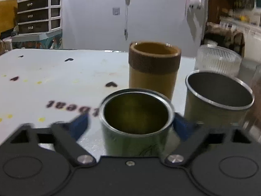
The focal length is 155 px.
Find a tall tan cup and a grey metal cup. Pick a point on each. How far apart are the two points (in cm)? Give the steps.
Tall tan cup: pixel (154, 67), depth ≈ 18.3 cm
Grey metal cup: pixel (217, 98), depth ≈ 17.0 cm
Offset across the image ≈ 8.9 cm
Depth offset = 18.3 − 17.0 = 1.3 cm
Distance = √(offset across the image² + depth offset²) = √(8.9² + 1.3²) = 9.0 cm
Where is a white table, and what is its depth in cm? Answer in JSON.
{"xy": [45, 82], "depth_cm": 34.1}
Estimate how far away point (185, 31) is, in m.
1.044
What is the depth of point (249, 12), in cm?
203.6
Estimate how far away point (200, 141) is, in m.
0.068
